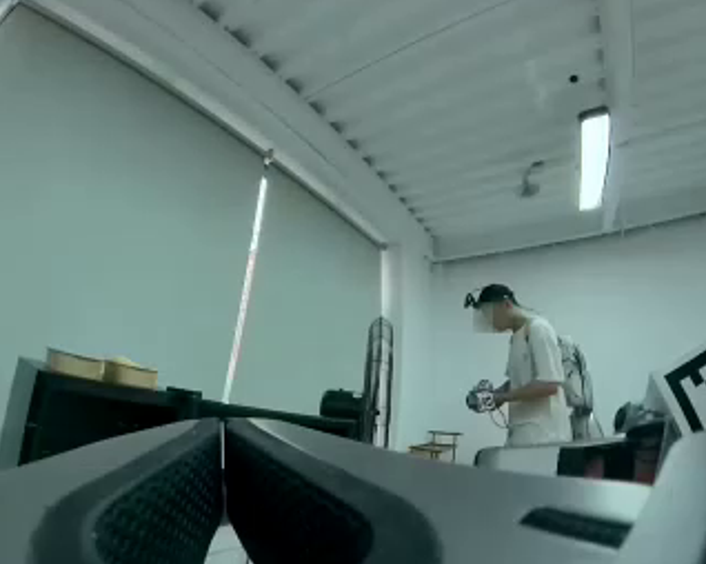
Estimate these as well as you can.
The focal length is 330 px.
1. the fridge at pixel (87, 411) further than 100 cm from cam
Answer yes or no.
No
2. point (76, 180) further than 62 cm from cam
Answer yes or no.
Yes
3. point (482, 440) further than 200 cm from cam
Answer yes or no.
Yes
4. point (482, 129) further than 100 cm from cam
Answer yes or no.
Yes
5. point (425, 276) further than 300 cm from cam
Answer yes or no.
Yes
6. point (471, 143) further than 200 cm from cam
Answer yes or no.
Yes
